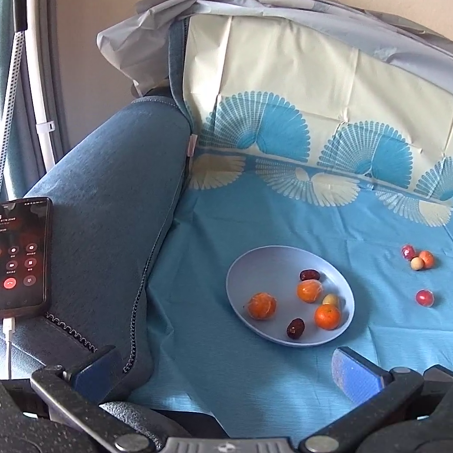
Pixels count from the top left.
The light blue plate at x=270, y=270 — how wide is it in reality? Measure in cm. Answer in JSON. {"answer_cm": 20.1}
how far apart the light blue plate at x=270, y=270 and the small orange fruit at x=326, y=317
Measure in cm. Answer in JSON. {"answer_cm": 12.9}
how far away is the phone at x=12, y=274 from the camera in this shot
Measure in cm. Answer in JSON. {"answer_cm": 24.9}
